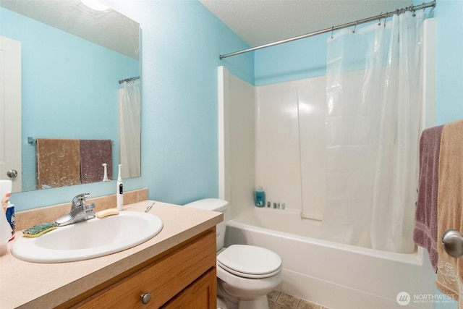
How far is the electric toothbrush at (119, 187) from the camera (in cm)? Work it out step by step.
Edges: (119, 163), (119, 211)
Physical size across the line of sight ≈ 23.4 cm
Apparent size = 211 - 163 = 48 px
Focal length ≈ 210 px
Distance from the camera = focal length * physical size / apparent size = 210 * 23.4 / 48 = 102.4 cm
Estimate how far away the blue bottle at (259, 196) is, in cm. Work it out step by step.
Edges: (259, 186), (260, 207)
Physical size across the line of sight ≈ 25.4 cm
Apparent size = sqrt((260 - 259)^2 + (207 - 186)^2) = 21 px
Distance from the camera = focal length * physical size / apparent size = 210 * 25.4 / 21 = 254.0 cm
